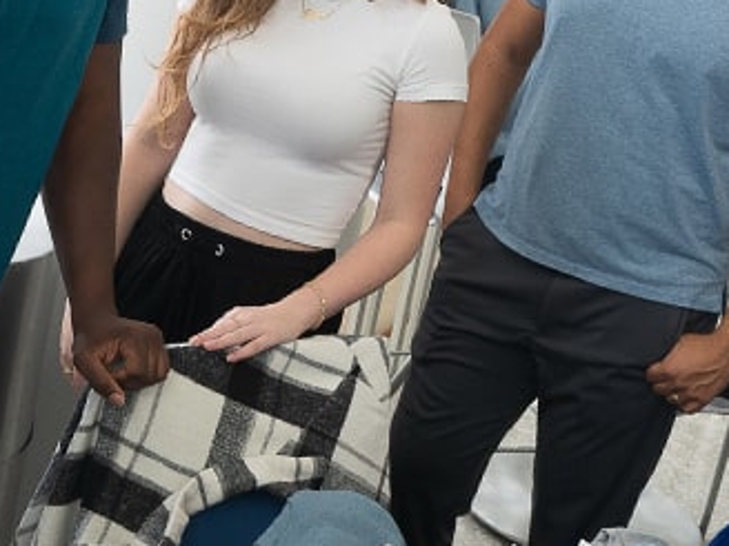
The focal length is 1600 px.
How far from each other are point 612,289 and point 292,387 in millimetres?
658

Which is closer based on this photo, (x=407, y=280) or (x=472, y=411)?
(x=472, y=411)

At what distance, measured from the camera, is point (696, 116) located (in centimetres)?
260

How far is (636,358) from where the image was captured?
268 cm

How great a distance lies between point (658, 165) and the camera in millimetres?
2631

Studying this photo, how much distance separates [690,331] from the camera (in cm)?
274

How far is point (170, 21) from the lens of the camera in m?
3.32

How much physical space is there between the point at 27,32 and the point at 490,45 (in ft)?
3.72

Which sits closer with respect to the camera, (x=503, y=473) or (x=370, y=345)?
(x=370, y=345)

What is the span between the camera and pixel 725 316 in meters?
2.74

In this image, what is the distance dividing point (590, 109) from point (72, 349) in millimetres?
953

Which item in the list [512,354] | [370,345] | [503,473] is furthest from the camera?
[503,473]

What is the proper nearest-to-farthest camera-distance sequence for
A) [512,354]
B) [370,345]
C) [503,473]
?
[370,345], [512,354], [503,473]

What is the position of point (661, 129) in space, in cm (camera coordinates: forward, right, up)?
(262, 48, 23)

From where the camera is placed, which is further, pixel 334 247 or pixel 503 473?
pixel 503 473

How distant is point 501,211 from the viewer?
9.15 ft

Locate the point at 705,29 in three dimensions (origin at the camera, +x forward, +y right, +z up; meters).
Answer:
(2.58, 0.55, 0.39)

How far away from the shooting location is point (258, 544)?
2.08 m

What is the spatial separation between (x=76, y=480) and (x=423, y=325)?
0.83m

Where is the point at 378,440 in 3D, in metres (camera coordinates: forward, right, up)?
(2.31, 0.02, -0.24)

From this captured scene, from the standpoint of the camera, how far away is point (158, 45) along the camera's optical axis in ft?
10.8

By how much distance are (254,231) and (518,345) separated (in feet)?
1.72

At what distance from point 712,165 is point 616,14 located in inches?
11.5
